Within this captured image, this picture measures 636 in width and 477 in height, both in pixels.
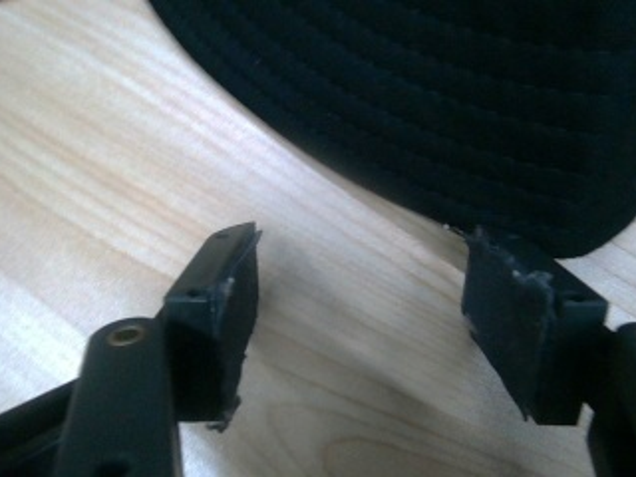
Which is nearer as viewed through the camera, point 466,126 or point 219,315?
point 219,315

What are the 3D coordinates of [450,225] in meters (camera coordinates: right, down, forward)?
(0.036, -0.003, 0.116)

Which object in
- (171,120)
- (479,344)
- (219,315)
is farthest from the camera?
(171,120)

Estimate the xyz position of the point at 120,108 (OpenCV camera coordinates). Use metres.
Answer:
(-0.060, -0.039, 0.130)

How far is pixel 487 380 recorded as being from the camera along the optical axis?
106 mm

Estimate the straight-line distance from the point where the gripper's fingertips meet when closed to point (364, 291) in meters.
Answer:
0.008

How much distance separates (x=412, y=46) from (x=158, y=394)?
9.7 cm

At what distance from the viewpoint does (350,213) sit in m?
0.12

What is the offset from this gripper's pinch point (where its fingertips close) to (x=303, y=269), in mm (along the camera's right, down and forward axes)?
(-13, 2, 2)

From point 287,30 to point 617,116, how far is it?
0.283 ft

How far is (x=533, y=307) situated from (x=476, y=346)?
4.0 cm

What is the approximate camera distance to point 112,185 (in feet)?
0.40

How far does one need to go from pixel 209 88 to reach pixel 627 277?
13.0 centimetres

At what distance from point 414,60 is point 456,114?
17mm

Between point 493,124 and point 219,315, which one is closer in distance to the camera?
point 219,315

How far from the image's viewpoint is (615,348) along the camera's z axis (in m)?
0.07

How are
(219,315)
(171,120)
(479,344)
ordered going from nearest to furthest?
(219,315), (479,344), (171,120)

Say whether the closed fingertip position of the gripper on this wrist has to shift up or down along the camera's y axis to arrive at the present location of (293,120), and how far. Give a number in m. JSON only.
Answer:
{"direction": "up", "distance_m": 0.041}

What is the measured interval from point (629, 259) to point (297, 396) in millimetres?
96

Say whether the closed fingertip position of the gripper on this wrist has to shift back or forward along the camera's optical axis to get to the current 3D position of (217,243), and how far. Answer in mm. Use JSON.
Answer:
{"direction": "back", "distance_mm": 27}

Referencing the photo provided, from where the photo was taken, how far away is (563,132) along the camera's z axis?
0.327 feet

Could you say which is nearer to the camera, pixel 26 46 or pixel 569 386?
pixel 569 386

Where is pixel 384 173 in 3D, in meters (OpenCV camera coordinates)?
(0.018, -0.018, 0.118)

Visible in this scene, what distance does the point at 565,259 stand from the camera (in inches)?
4.55

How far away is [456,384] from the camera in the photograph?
0.346ft

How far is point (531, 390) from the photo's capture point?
0.07 m

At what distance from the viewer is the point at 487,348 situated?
9.3cm
